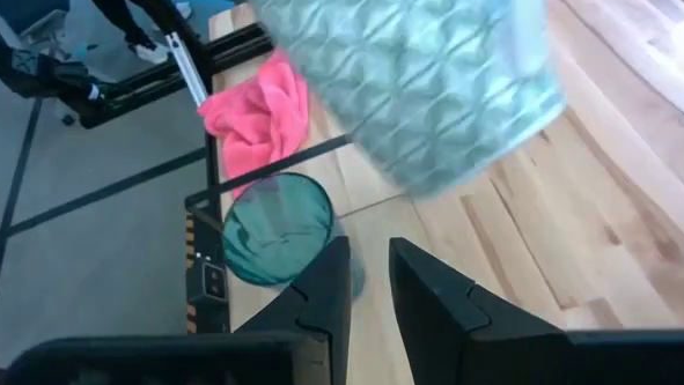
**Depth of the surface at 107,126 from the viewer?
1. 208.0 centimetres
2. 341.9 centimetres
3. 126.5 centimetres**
1. 208.0 centimetres

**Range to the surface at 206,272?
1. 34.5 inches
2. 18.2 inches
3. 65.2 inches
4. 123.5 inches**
2. 18.2 inches

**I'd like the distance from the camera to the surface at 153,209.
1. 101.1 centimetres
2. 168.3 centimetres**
2. 168.3 centimetres

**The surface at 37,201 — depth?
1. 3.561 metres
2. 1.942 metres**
2. 1.942 metres

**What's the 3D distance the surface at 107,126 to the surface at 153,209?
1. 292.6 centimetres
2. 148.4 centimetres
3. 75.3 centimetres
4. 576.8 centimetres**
3. 75.3 centimetres

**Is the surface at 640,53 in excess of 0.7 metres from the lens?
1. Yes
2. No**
2. No

